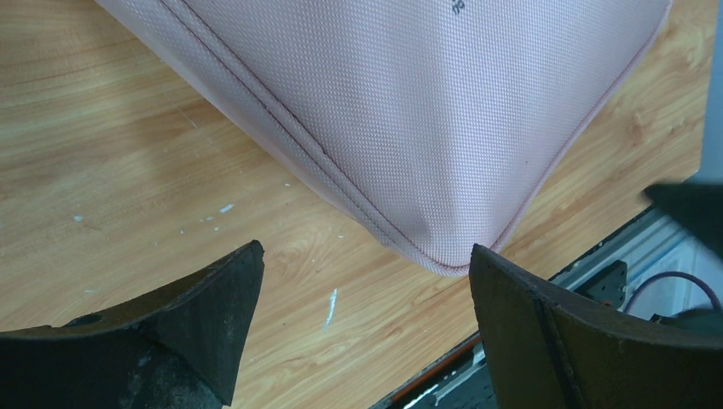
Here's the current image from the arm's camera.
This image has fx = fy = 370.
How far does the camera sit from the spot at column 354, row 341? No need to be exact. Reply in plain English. It's 11 inches away.
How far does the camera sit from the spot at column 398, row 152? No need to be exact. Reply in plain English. It's 6 inches away.
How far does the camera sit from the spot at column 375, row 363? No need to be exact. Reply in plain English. It's 12 inches away.
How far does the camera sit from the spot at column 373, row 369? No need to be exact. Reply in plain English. It's 12 inches away.
